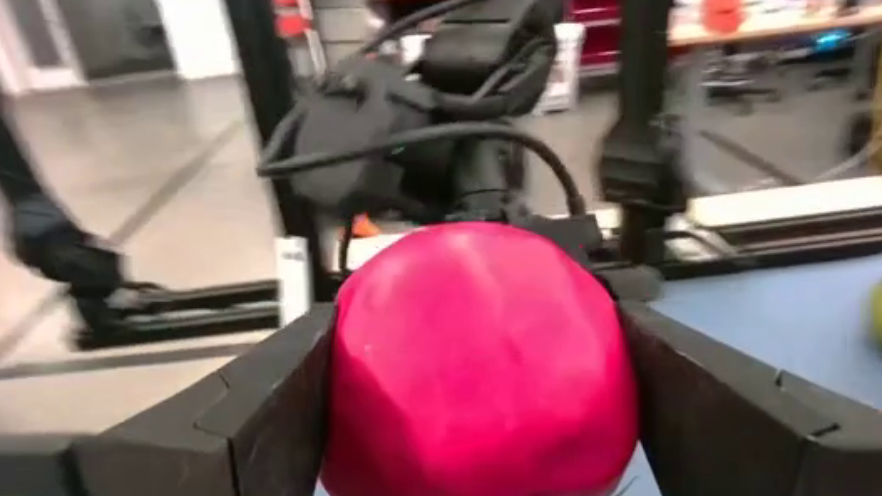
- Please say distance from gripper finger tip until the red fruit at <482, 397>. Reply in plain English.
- Measured at the fingertips, my distance to the red fruit at <482, 397> is 28 millimeters.
